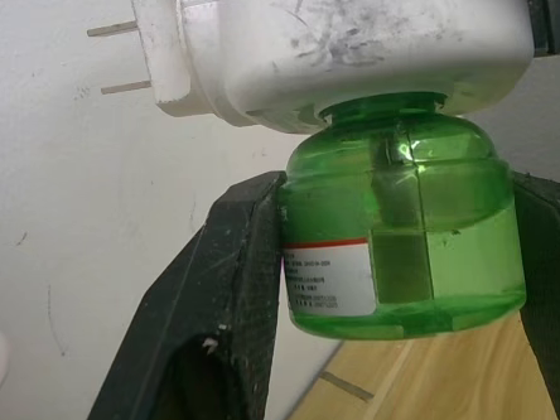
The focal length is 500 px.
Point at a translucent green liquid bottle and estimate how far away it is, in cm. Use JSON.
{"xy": [396, 232], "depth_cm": 7.4}
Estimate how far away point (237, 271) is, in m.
0.065
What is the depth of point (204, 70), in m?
0.091
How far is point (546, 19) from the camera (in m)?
0.121
